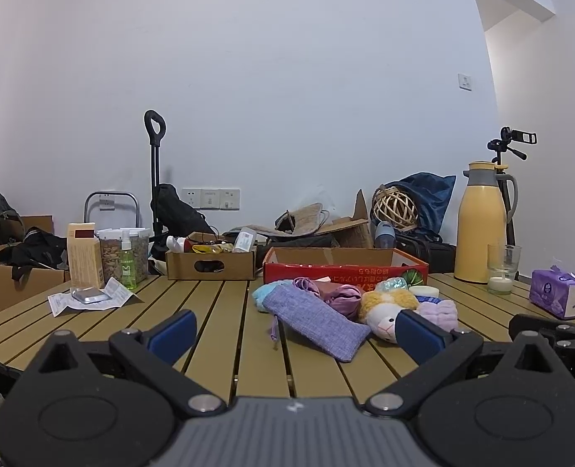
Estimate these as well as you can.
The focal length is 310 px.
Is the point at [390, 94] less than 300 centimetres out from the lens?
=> Yep
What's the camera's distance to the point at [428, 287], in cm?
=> 54.7 centimetres
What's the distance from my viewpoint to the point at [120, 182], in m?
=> 1.261 metres
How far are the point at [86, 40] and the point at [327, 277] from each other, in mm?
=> 1689 millimetres
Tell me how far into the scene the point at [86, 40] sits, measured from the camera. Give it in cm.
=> 115.1 centimetres
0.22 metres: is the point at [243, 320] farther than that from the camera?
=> Yep
